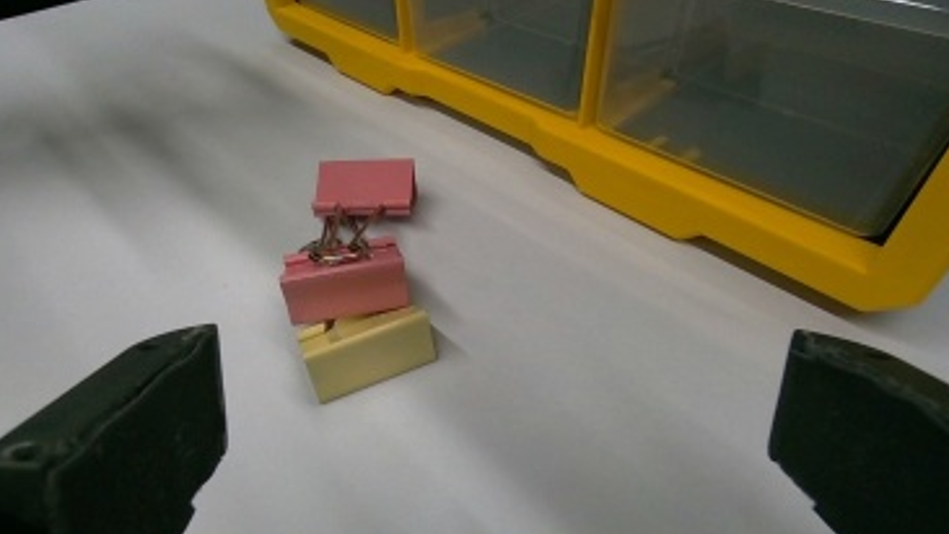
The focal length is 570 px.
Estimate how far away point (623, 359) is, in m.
0.19
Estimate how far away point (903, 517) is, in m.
0.07
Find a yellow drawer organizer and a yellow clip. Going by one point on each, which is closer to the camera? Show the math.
Yellow drawer organizer: pixel (672, 123), depth ≈ 21.5 cm
Yellow clip: pixel (364, 353), depth ≈ 18.0 cm
Depths: 18.0 < 21.5
Closer to the camera: yellow clip
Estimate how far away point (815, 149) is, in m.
0.18
